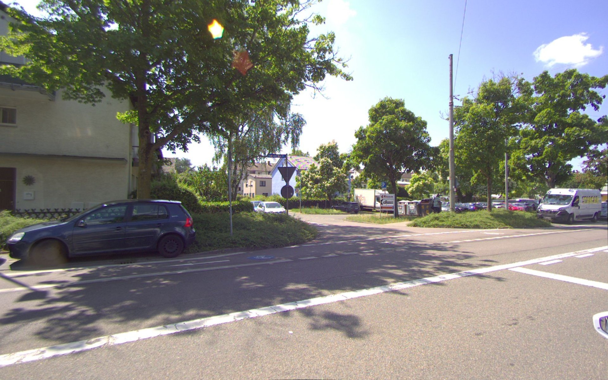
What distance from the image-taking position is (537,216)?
2125 cm

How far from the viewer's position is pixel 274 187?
2581 inches

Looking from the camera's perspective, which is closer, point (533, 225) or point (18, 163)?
point (18, 163)

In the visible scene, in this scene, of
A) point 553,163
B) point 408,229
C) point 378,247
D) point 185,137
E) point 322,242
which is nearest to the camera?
point 378,247

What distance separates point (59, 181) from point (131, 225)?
1045 centimetres

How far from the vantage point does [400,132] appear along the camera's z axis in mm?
23796

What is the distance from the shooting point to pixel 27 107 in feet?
47.8

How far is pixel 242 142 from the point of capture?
17.1m

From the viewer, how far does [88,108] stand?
1550cm

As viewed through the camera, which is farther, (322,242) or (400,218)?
(400,218)

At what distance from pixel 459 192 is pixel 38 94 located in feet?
214

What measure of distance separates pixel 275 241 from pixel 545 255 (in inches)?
297

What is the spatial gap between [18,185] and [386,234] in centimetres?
1680

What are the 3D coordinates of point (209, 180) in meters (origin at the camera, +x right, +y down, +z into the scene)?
(-6.97, -0.83, 22.48)

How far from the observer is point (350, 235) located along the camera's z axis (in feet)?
41.6

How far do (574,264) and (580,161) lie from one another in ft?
119

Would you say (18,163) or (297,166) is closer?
(18,163)

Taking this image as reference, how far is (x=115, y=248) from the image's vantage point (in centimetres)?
778

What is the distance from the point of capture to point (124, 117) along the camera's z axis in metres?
13.4

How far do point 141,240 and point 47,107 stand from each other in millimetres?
11759

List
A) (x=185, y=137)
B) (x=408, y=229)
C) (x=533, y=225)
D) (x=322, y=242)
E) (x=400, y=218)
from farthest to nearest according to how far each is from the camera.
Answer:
(x=400, y=218) → (x=533, y=225) → (x=408, y=229) → (x=185, y=137) → (x=322, y=242)

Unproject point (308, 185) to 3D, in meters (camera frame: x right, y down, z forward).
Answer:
(0.30, -0.86, 42.78)

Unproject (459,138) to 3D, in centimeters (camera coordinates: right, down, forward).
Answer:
(1003, -339, 2035)
